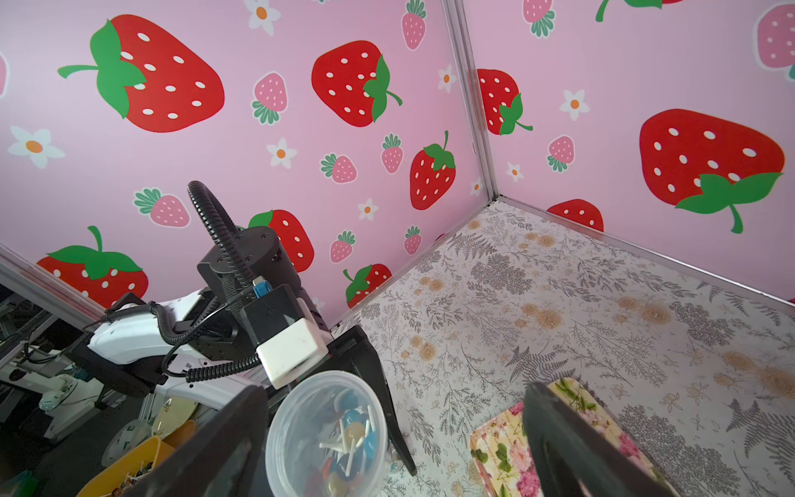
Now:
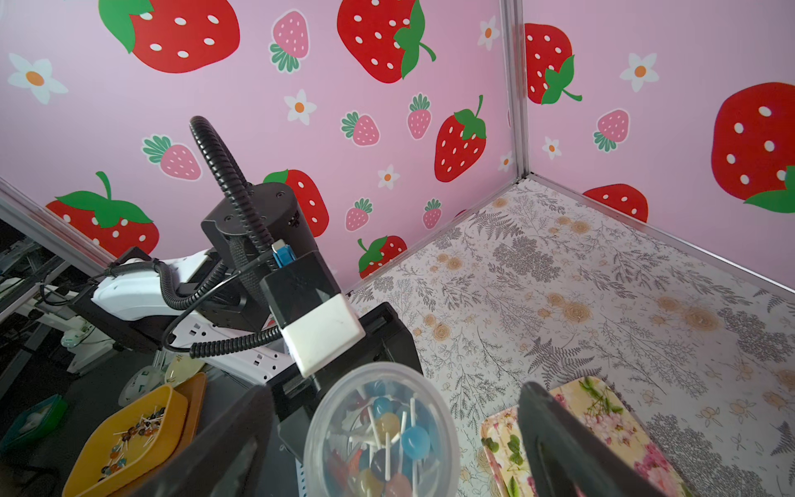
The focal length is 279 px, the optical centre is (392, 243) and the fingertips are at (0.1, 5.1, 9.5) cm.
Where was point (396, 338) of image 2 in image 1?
[363, 356]
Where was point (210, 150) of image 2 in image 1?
[201, 205]
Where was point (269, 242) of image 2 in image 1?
[251, 278]
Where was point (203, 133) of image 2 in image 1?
[197, 192]
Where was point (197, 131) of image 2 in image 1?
[192, 191]
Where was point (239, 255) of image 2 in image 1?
[231, 289]
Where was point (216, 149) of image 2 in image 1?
[206, 203]
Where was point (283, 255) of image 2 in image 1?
[261, 289]
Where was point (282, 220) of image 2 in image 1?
[266, 258]
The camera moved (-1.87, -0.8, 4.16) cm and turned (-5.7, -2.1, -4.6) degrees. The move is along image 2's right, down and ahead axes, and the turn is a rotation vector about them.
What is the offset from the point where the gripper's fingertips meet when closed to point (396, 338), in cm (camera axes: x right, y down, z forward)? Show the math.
Match in image 1: (363, 356)
Lens distortion: small, but non-square pixels can throw off triangulation
Depth by eye ≈ 19.9 cm
Right of the camera ≈ 0.3 cm
Down from the camera ≈ 6.3 cm
From the fingertips = (right, down, depth) - fingertips = (0.3, 6.3, 19.9) - (0.1, 5.1, 9.5) = (0.2, 1.2, 10.4) cm
Is that point where the fingertips would close? no
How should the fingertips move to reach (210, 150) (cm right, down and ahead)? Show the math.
Match in image 1: (201, 205)
Lens distortion: small, but non-square pixels can throw off triangulation
Depth by eye ≈ 15.3 cm
Right of the camera ≈ -10.1 cm
Down from the camera ≈ -4.8 cm
From the fingertips = (right, down, depth) - fingertips = (-10.1, -4.8, 15.3) - (0.1, 5.1, 9.5) = (-10.2, -9.9, 5.8) cm
Is that point where the fingertips would close? no
